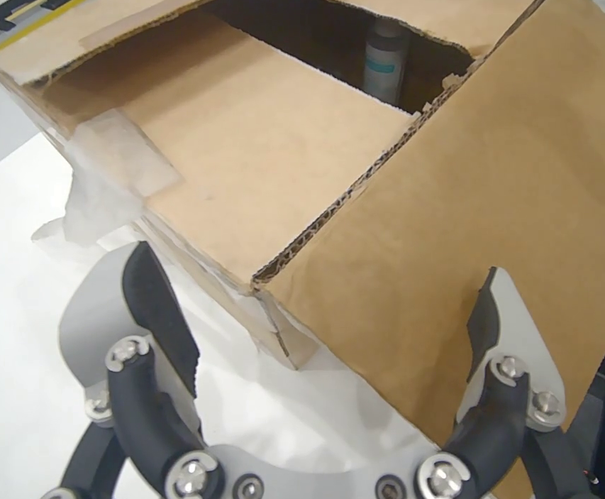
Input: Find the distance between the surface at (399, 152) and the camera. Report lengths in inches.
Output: Roughly 6 inches
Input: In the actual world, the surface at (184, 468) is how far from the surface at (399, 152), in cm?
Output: Roughly 14 centimeters
